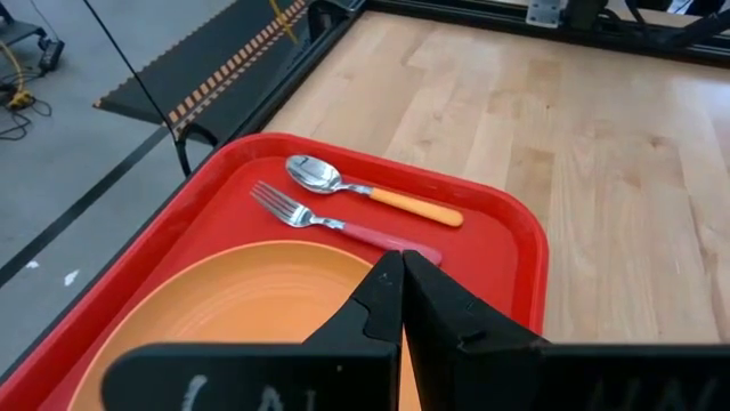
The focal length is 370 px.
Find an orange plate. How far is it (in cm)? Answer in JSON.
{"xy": [246, 309], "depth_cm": 29.9}
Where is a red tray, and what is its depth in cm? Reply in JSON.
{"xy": [508, 246], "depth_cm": 35.4}
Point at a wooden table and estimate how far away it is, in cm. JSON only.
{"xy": [593, 160], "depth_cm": 43.2}
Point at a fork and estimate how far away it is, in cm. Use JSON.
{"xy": [331, 224], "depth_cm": 36.1}
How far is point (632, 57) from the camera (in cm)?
57.2
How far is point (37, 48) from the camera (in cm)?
223.1
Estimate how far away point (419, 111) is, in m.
0.491
